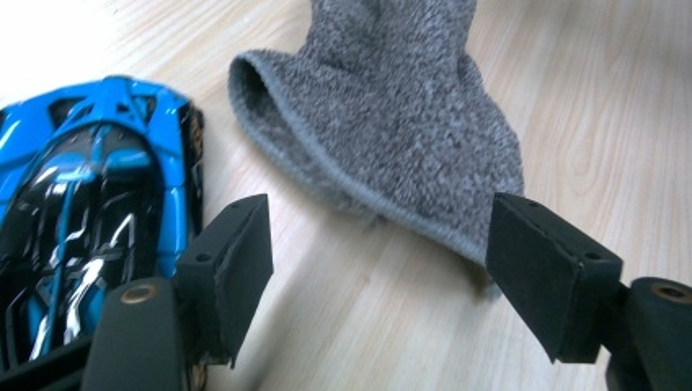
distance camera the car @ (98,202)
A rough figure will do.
About 111 millimeters.

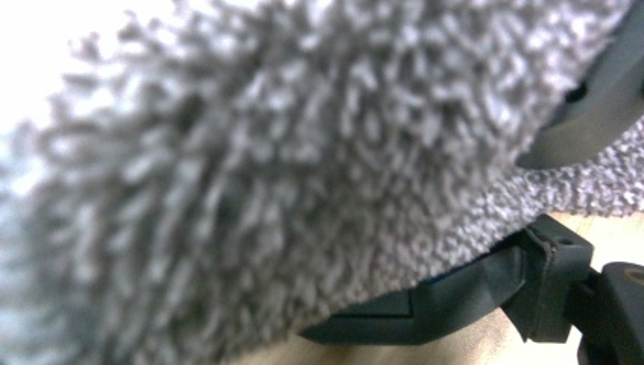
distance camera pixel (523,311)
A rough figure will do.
About 69 millimeters.

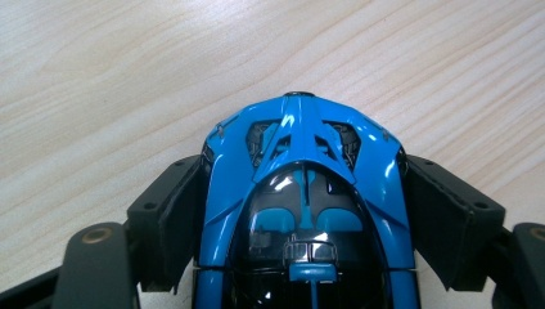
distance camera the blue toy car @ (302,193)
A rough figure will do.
About 74 millimeters.

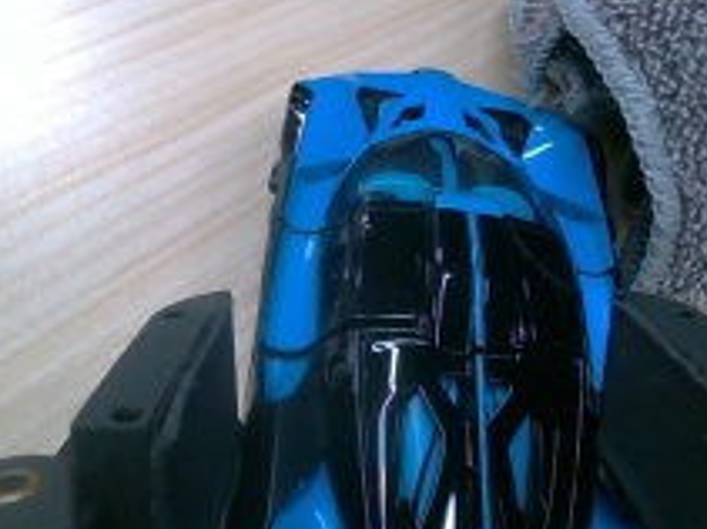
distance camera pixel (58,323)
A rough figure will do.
About 135 millimeters.

